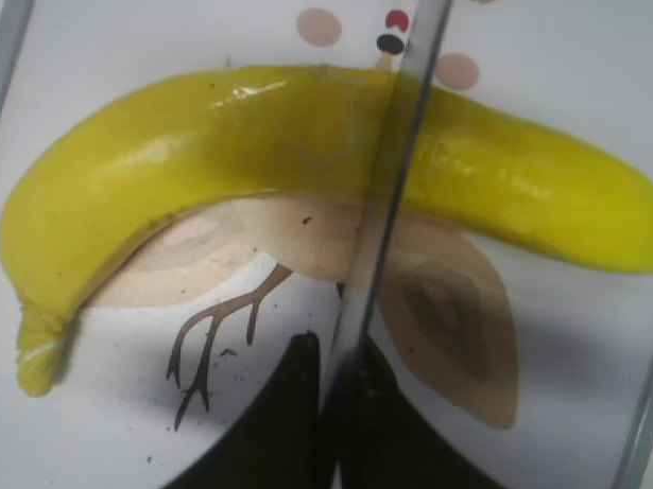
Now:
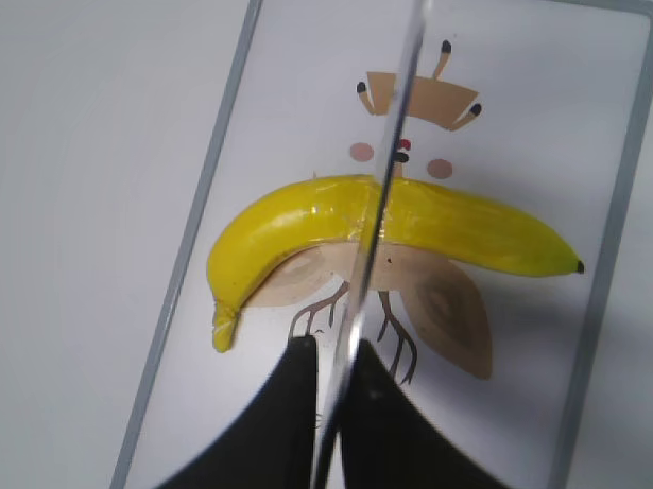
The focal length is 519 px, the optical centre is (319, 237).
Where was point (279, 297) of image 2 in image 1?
[155, 290]
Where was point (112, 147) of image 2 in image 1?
out of view
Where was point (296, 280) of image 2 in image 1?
[188, 261]
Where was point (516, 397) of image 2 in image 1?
[547, 456]
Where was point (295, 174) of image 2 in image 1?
[189, 58]
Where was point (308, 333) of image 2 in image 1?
[208, 356]
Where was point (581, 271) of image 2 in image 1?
out of view
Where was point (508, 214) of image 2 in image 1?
[604, 165]
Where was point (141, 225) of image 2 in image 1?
out of view
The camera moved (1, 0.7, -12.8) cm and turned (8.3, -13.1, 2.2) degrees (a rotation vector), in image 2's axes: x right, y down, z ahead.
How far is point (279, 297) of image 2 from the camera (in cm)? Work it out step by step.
Same point in image 1: (155, 290)
Lens distortion: small
Corrected for the turn = (155, 290) rotated by (-8.3, 13.1, -2.2) degrees = (280, 368)
Shift in y = 368 - 297 = 71 px
Pixels from centre = 368 - 237 = 131 px
Depth = (focal length * move down - pixels from centre * move ahead) / shift = (519 * 0.7 - 131 * (-12.8)) / 71 = (363.3 - (-1676.8)) / 71 = 2040.1 / 71 = 28.7 cm
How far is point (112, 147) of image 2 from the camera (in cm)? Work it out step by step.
Same point in image 1: out of view, so can't triangulate
Depth ≈ 32.0 cm
